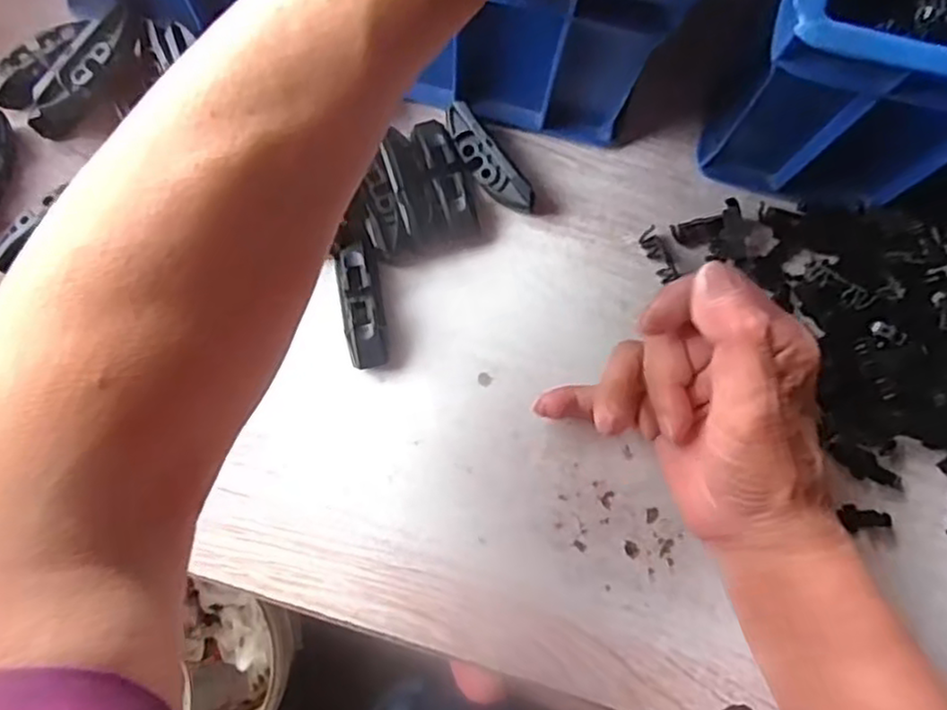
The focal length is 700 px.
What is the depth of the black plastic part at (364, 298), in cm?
36.6
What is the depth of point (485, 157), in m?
0.366
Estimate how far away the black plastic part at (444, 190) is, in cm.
37.7
